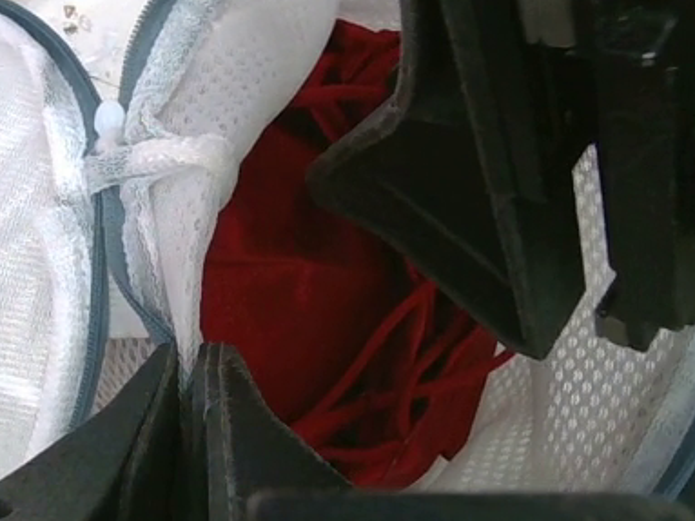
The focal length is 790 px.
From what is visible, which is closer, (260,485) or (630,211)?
(260,485)

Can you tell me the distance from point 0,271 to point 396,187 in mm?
89

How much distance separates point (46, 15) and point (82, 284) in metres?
0.153

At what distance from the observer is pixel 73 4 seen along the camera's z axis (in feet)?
0.890

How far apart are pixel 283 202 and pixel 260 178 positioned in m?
0.010

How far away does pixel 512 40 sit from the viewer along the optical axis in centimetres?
11.2

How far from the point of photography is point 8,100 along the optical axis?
0.546 ft

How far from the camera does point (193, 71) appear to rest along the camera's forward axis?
17.1cm

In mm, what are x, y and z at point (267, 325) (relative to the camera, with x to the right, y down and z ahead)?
(-24, 19, 229)

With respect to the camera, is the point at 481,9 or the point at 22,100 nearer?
the point at 481,9

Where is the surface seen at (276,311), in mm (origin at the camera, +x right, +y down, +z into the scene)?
(-21, 15, 231)

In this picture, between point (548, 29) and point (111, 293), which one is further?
point (111, 293)

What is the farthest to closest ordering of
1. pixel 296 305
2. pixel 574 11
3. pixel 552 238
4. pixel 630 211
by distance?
pixel 296 305, pixel 552 238, pixel 630 211, pixel 574 11

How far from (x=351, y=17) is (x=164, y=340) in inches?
4.29

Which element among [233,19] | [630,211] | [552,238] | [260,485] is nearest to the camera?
[260,485]

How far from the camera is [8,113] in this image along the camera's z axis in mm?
166

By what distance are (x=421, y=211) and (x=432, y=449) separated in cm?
8.4

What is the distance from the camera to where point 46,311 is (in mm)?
157

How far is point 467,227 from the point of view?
173 millimetres

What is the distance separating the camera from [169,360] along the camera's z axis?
128 mm

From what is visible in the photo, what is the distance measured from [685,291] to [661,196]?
0.086 feet

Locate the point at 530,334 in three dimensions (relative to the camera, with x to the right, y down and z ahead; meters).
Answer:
(0.036, 0.015, 0.163)

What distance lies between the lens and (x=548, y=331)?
0.539 feet
